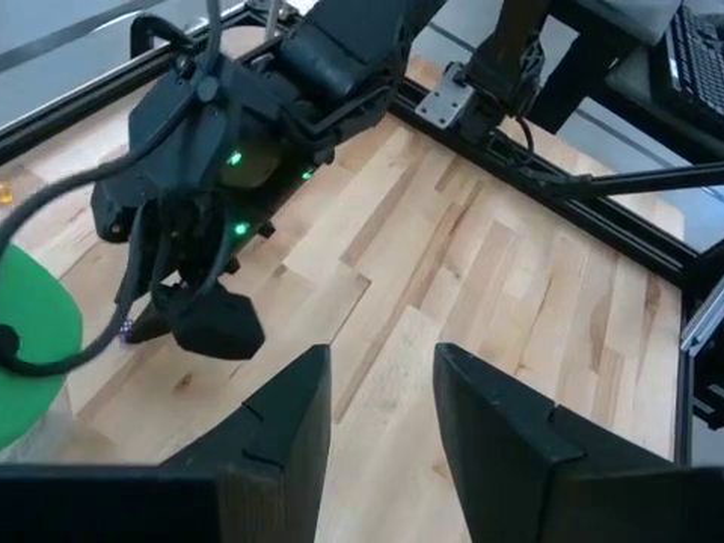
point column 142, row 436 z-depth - 36.4 cm
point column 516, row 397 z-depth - 7.8 cm
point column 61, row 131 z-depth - 50.1 cm
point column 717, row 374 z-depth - 74.4 cm
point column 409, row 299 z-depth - 52.4 cm
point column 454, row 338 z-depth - 51.4 cm
